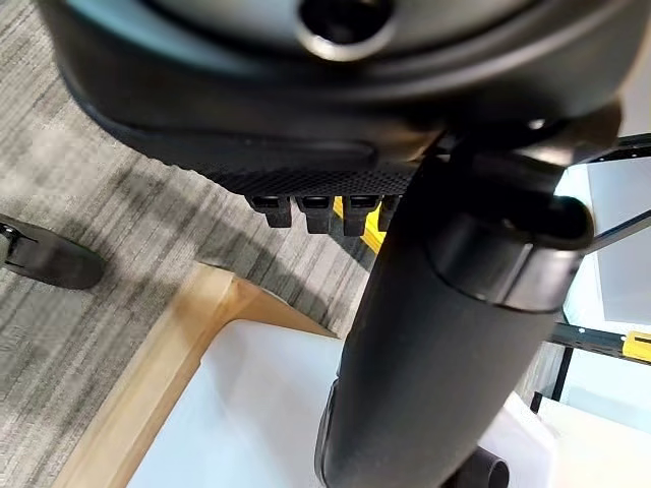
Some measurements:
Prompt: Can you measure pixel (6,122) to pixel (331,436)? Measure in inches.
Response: 21.5

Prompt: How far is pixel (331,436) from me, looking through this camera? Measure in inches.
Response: 3.6

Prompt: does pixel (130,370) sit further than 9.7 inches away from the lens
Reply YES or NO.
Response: YES

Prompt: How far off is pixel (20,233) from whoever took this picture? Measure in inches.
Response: 15.2

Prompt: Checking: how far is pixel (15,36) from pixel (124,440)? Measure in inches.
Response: 20.9

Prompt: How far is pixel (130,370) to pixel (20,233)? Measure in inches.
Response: 9.5

